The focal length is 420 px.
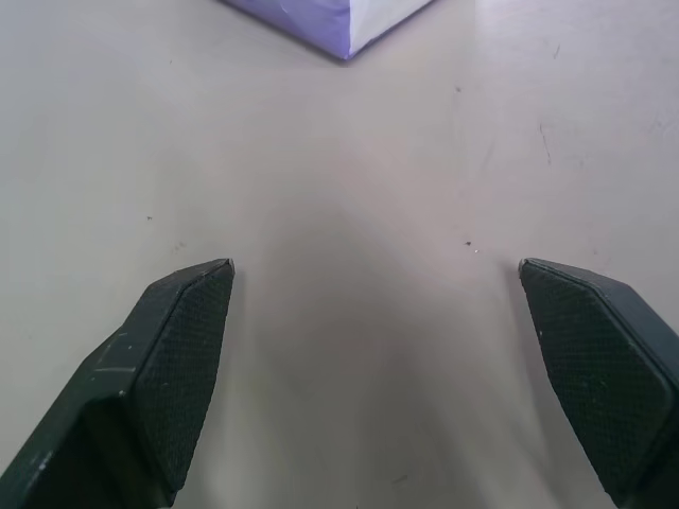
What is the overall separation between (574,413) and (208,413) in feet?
0.244

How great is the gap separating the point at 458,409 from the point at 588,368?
0.029 m

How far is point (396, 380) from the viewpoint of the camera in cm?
9.5

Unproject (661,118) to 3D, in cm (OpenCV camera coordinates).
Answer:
(10.2, -4.4, 13.1)

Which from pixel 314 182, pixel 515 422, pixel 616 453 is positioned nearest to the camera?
pixel 616 453

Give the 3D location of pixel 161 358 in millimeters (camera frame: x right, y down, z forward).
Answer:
(-28, 16, 64)

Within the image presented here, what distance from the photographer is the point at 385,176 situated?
0.124 meters

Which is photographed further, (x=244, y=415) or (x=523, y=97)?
(x=523, y=97)

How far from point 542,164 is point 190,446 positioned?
0.387 ft

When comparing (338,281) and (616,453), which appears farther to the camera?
(338,281)

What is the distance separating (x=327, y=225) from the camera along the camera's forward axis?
4.58 inches

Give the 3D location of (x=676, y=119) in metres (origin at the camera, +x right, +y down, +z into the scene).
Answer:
(0.106, -0.043, 0.130)

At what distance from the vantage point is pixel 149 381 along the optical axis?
61 mm

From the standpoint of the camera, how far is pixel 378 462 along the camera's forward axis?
86 mm

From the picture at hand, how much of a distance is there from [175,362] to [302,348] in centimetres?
3.6

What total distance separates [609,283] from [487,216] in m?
0.044

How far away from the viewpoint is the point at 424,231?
0.115m

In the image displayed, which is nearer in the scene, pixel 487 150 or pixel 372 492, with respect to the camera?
pixel 372 492

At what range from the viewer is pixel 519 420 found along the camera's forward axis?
0.090 m

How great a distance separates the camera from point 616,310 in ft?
0.227

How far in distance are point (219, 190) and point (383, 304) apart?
6.0 centimetres

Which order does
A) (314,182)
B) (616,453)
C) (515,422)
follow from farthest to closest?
(314,182), (515,422), (616,453)

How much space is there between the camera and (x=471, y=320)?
0.334 feet
